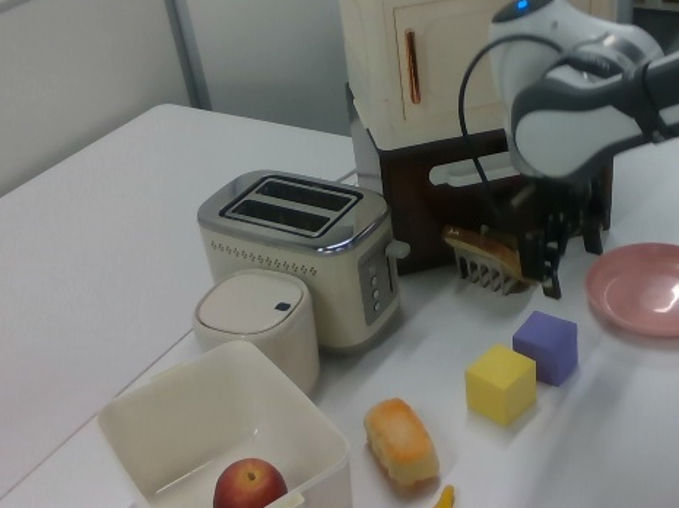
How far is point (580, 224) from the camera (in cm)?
103.2
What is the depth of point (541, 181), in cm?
96.0
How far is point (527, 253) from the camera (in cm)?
99.1
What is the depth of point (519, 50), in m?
0.869
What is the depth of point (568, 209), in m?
0.973
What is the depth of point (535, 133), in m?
0.791
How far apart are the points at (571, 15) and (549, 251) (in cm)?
28.0
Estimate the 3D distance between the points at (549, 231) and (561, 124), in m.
0.238
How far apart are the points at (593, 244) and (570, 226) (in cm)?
9.6
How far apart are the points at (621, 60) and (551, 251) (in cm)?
26.8
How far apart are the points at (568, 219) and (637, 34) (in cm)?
24.1
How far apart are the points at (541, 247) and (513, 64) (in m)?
0.213
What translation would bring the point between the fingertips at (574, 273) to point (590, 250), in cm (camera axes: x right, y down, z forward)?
2.4, -2.7, 2.5
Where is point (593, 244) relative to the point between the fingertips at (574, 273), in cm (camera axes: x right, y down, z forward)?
2.6, -3.5, 1.5
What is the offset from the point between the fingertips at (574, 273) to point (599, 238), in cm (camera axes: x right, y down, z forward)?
3.1, -4.2, 0.4
